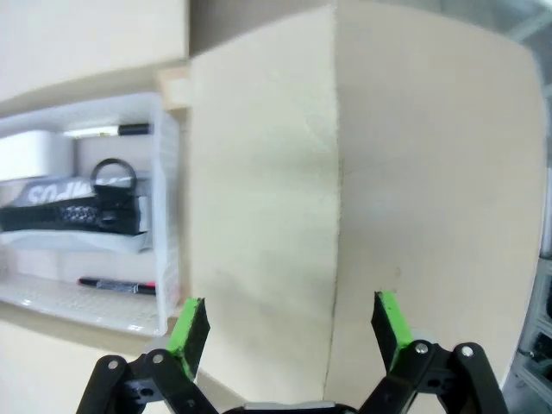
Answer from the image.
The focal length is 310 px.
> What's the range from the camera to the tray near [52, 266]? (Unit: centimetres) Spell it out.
thirty-three centimetres
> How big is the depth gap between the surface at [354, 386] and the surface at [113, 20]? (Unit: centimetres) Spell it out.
fourteen centimetres
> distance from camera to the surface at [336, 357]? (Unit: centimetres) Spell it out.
thirty-three centimetres
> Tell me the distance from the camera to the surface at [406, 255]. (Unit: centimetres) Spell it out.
thirty-two centimetres
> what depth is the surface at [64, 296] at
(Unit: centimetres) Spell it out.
thirty-two centimetres
